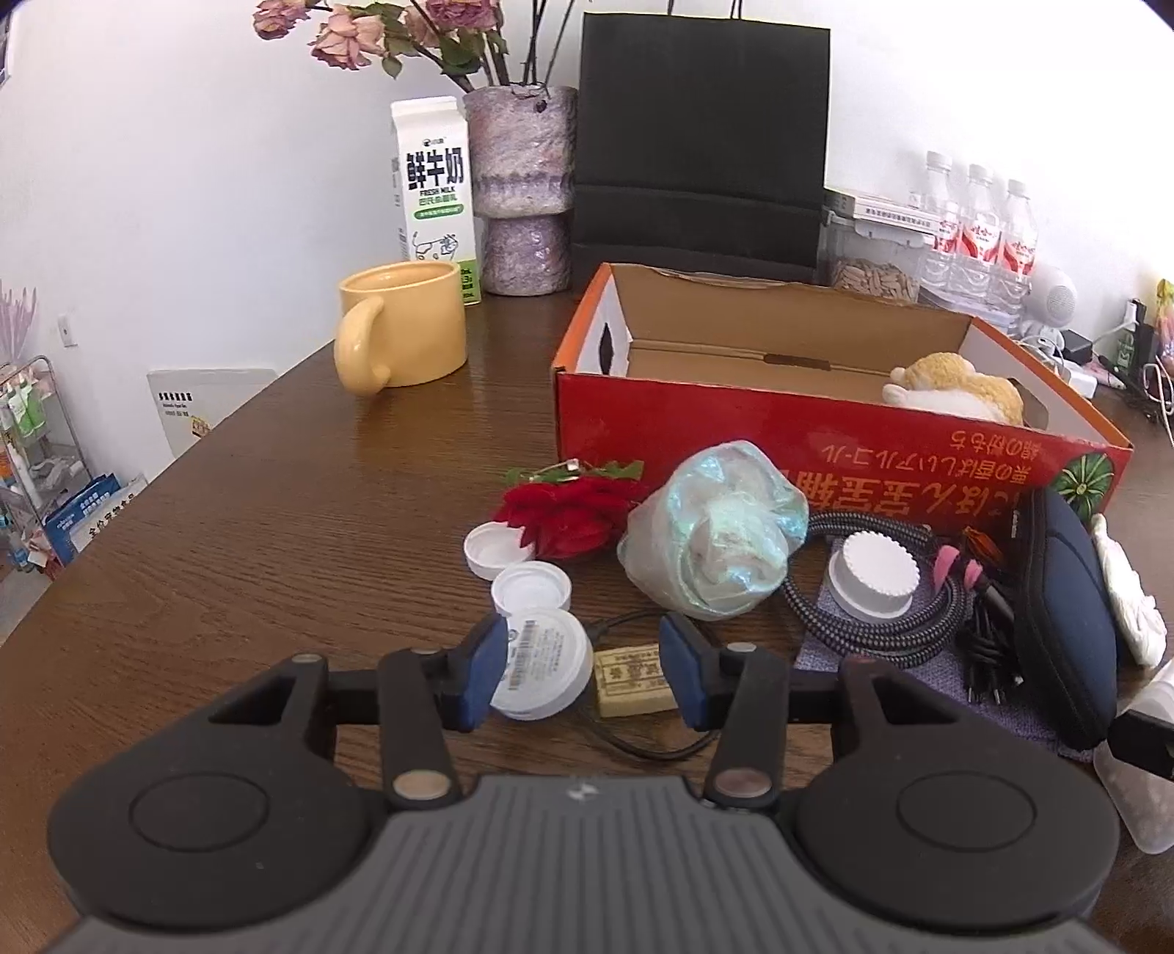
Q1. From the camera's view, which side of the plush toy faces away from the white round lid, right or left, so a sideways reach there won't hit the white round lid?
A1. Right.

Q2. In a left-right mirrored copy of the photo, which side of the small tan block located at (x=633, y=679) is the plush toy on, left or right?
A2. Left.

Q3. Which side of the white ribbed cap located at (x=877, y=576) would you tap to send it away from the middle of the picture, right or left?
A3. Left.

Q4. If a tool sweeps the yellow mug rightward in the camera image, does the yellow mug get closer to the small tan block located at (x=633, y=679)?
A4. Yes.

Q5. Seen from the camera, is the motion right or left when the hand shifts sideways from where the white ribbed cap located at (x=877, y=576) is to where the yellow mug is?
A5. Left.

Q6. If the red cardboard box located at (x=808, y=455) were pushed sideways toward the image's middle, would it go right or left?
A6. Left.

